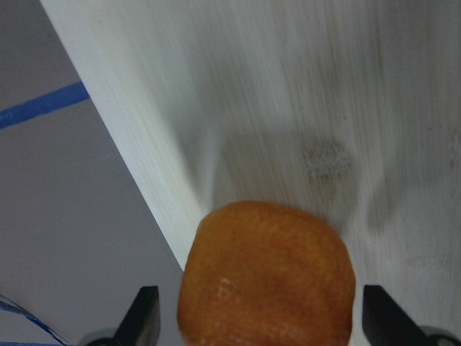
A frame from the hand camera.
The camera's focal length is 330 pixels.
the orange distance from fingertips	49 mm
